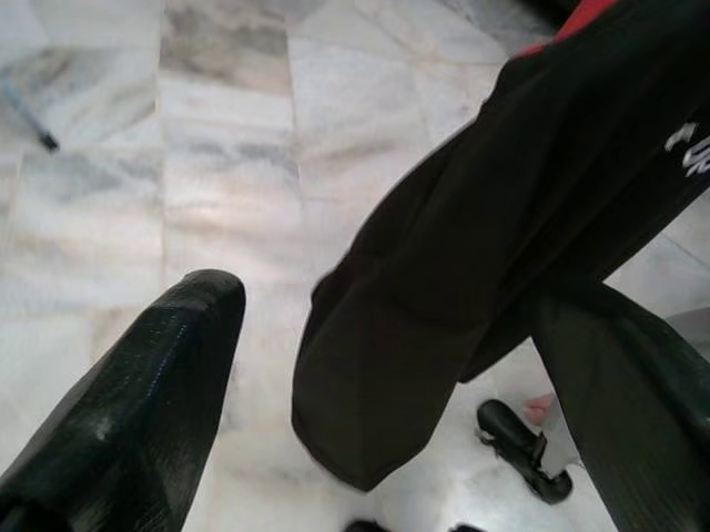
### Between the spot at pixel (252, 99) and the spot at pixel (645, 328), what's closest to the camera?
the spot at pixel (645, 328)

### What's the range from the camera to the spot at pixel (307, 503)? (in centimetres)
69 centimeters

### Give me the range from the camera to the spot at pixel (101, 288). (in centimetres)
80 centimeters

